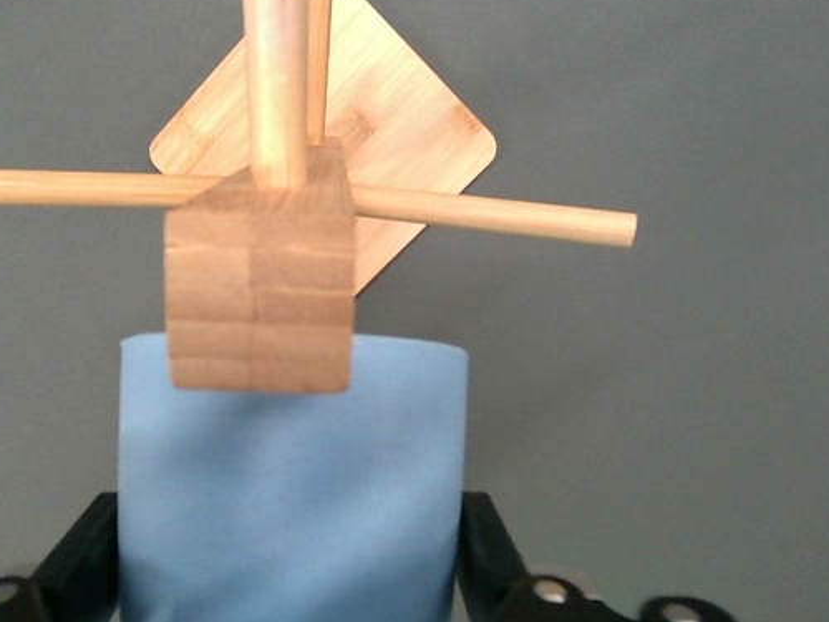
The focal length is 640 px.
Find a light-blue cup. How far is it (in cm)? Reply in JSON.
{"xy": [290, 521], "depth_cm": 11.9}
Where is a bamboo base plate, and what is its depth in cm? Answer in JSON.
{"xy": [408, 135], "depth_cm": 40.4}
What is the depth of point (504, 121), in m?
0.41
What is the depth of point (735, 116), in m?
0.41
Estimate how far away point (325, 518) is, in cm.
11.9
